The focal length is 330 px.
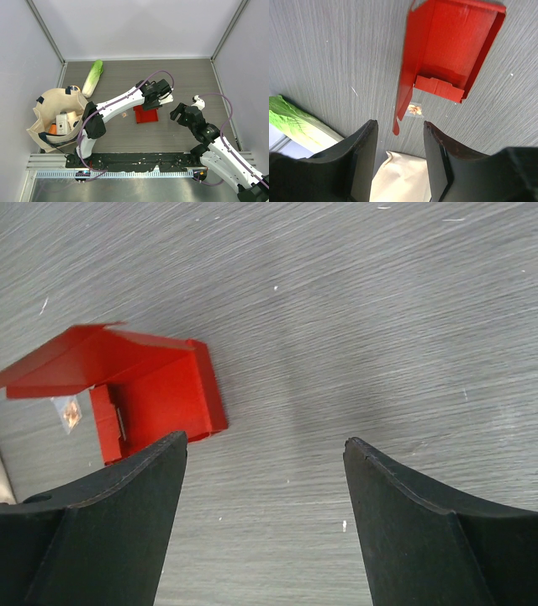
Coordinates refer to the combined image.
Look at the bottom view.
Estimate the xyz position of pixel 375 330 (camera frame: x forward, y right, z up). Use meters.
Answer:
(0.236, 0.076, 0.052)

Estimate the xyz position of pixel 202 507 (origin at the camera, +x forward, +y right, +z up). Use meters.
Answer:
(0.302, -0.063, -0.095)

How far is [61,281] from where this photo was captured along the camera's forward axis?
1.254 ft

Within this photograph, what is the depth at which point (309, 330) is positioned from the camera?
0.257m

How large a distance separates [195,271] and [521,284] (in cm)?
24.9

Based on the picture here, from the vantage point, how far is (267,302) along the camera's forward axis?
272 mm

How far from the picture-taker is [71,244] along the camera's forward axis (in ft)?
1.225

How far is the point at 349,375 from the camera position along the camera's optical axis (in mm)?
244

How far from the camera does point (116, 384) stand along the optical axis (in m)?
0.329

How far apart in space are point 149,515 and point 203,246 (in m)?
0.263

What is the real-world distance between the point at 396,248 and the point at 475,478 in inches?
6.46

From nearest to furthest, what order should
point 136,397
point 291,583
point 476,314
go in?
point 476,314 → point 291,583 → point 136,397

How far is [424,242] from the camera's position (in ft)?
0.728

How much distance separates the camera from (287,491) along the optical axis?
0.872 feet

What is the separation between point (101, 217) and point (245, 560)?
1.252ft

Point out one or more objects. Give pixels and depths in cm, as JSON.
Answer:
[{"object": "box", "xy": [160, 392], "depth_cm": 31.9}]

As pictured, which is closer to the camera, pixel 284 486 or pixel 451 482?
pixel 451 482

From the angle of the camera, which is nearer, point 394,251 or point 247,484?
point 394,251
